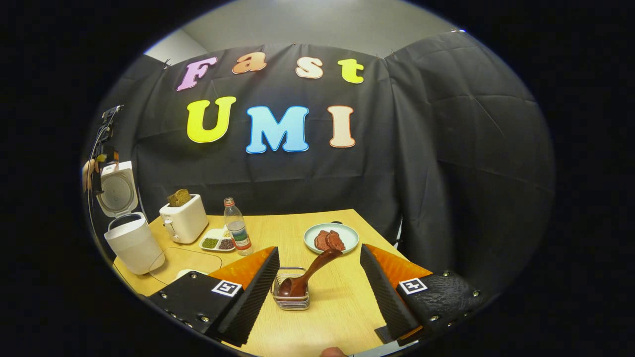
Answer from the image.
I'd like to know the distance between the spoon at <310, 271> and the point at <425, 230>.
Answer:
Around 86.2 cm.
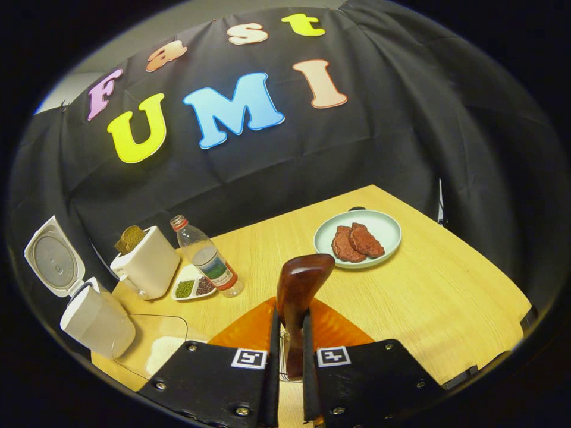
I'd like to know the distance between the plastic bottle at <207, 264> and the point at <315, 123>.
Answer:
Around 68.6 cm.
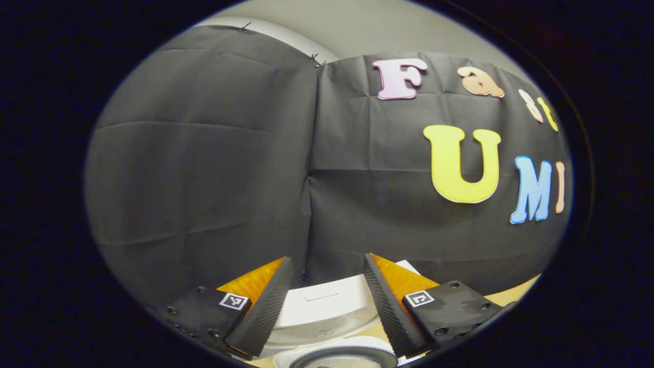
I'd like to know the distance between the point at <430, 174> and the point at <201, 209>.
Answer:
Around 84.0 cm.
